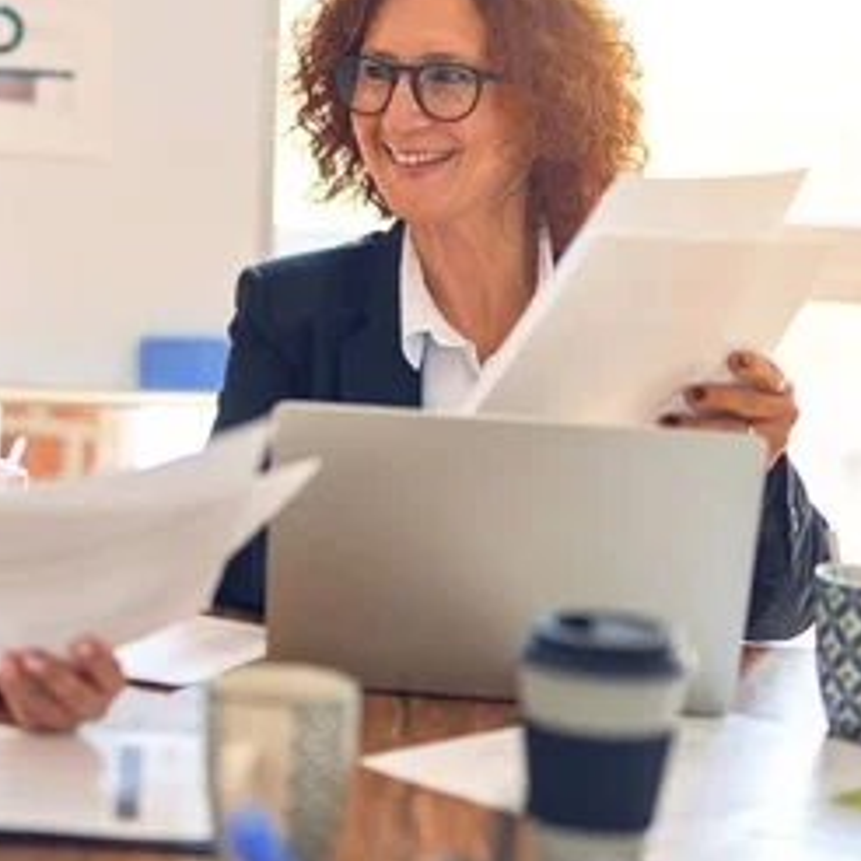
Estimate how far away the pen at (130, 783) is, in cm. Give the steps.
Edge pixels: (130, 745), (126, 821)
Real size across the view ~ 4.3 cm
Apparent size = sqrt((130 - 126)**2 + (821 - 745)**2) = 76 px
Focal length ~ 2520 px
Depth = focal length * real size / apparent size = 2520 * 4.3 / 76 = 142.6 cm
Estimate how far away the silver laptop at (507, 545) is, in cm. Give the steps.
Edge pixels: (265, 542), (753, 576)
Real size across the view ~ 30.9 cm
Apparent size = sqrt((753 - 265)**2 + (576 - 542)**2) = 489 px
Depth = focal length * real size / apparent size = 2520 * 30.9 / 489 = 159.2 cm
